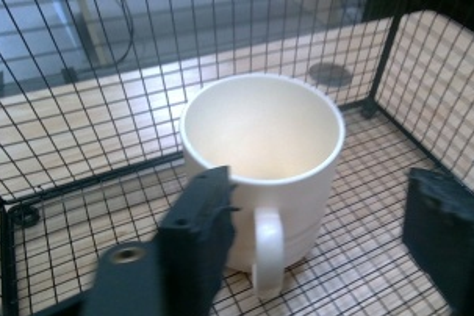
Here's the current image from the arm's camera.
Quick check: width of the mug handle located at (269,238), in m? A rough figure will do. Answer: Maybe 0.01 meters.
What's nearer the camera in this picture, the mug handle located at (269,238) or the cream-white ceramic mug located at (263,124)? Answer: It looks like the mug handle is nearer.
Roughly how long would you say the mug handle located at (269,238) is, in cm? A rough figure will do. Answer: I make the mug handle located at (269,238) about 4 centimeters.
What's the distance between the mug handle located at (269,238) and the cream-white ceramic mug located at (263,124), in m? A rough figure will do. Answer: Around 0.09 meters.
